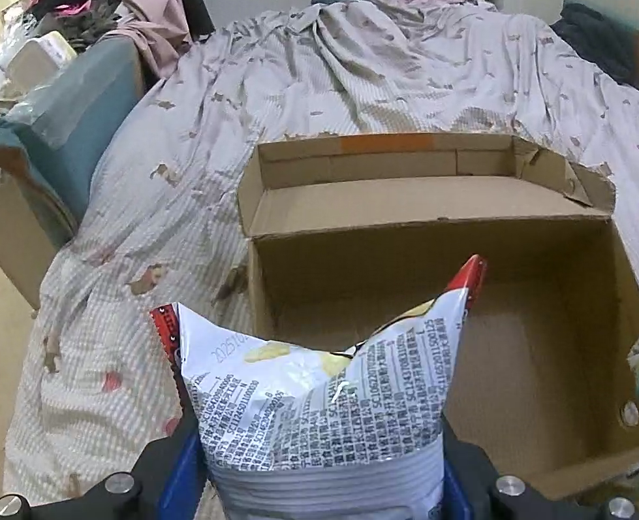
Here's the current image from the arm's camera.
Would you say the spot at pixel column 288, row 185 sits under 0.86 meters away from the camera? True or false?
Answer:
True.
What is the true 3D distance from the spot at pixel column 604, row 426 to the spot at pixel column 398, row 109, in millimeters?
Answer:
Approximately 502 millimeters.
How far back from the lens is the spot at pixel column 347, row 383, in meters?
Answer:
Maybe 0.085 meters.
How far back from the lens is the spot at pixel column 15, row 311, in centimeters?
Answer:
It's about 112.1 centimeters away.
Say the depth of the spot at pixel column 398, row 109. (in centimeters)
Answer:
57.9 centimeters.
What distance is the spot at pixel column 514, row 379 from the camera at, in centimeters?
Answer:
The camera is 29.0 centimeters from the spot at pixel column 514, row 379.
